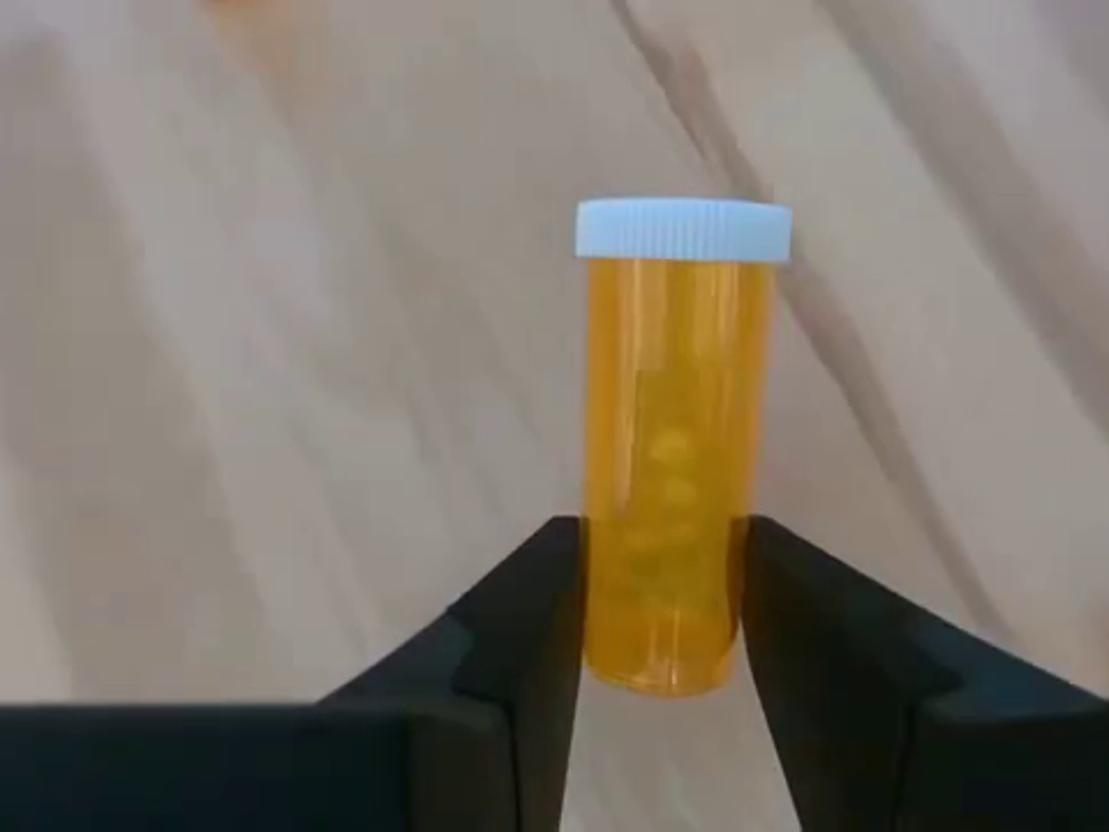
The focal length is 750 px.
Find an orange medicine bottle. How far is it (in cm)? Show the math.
Position in the image: (685, 255)
Endpoints: (683, 199), (683, 694)
Size in pixels = 694 - 199 = 495 px
True size ≈ 6.4 cm
Distance from the camera = focal length * true size / size in pixels = 750 * 6.4 / 495 = 9.7 cm
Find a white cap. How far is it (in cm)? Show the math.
Position in the image: (648, 227)
Endpoints: (578, 226), (791, 232)
Size in pixels = sqrt((791 - 578)^2 + (232 - 226)^2) = 213 px
True size ≈ 2.6 cm
Distance from the camera = focal length * true size / size in pixels = 750 * 2.6 / 213 = 9.2 cm
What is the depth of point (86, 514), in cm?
17.3
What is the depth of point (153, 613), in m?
0.168
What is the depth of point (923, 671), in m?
0.062
